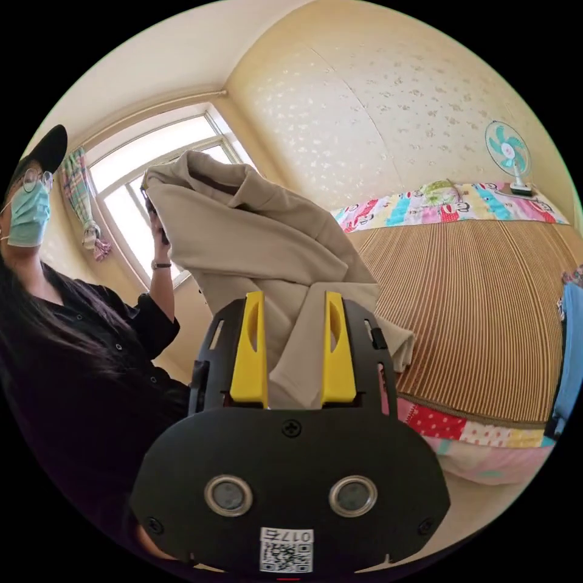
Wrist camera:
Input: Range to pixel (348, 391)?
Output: 0.059 m
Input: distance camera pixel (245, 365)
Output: 0.069 m
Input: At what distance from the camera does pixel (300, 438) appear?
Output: 0.041 m
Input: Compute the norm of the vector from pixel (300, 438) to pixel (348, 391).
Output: 0.028 m
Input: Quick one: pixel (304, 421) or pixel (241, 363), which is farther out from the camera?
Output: Pixel (241, 363)
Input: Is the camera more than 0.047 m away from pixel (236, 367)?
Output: Yes
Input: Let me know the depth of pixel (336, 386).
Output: 0.061 m
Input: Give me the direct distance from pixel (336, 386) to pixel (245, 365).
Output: 0.039 m
